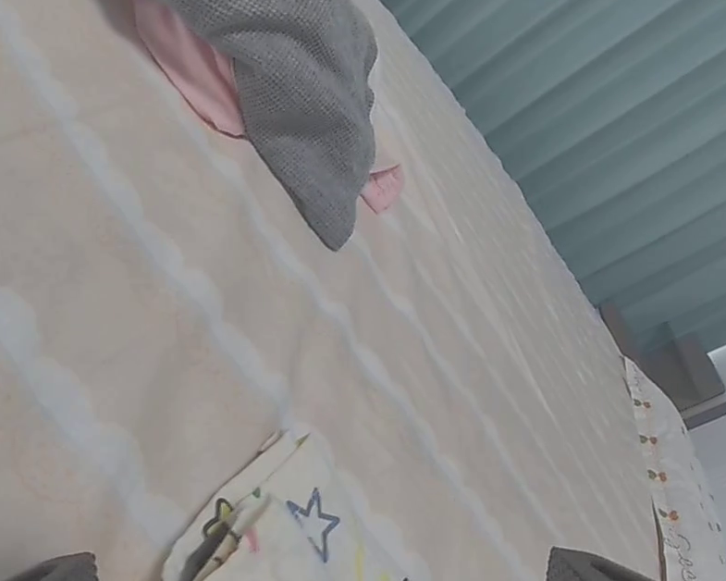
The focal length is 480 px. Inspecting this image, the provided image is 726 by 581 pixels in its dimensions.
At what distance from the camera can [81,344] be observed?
0.470 feet

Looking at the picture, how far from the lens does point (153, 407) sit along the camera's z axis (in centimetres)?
15.3

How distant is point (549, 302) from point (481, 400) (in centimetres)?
48.2

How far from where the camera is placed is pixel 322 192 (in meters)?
0.29

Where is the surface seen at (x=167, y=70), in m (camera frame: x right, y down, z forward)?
(-0.113, -0.132, 0.257)

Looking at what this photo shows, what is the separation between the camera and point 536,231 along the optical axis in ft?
3.53

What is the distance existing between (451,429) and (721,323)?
66.07 inches

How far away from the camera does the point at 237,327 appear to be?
0.670ft

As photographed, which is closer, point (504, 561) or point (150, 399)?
point (150, 399)

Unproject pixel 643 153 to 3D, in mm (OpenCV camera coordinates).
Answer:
(853, -423, 1337)

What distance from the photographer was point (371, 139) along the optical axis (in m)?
0.33

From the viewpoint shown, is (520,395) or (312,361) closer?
(312,361)

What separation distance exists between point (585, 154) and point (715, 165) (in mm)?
415

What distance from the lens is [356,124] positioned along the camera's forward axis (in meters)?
0.31

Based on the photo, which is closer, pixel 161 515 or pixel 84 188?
pixel 161 515

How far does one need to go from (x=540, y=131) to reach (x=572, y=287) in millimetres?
544

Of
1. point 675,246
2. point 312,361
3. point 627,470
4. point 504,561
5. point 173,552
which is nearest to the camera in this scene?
point 173,552

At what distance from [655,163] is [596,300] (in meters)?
0.51

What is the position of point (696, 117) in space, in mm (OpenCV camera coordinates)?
(994, -522, 1239)

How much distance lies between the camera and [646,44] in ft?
3.92

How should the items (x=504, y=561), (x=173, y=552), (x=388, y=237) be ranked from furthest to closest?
1. (x=388, y=237)
2. (x=504, y=561)
3. (x=173, y=552)

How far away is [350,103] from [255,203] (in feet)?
0.32

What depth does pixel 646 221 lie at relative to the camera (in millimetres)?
1428
